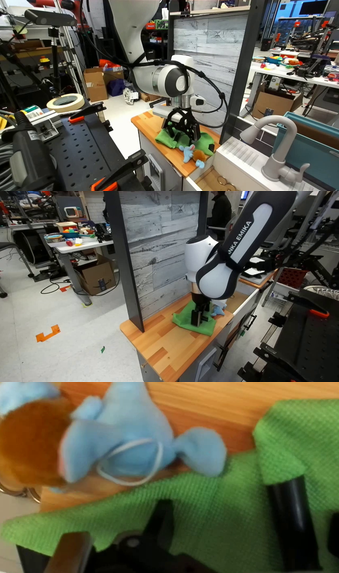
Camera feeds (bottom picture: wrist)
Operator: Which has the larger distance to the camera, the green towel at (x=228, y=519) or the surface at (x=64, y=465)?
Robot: the green towel at (x=228, y=519)
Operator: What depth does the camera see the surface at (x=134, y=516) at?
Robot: about 157 mm
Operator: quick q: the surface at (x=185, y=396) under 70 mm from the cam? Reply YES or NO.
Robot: NO
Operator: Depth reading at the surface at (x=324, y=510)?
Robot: about 140 mm
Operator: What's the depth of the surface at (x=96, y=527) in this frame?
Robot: about 161 mm
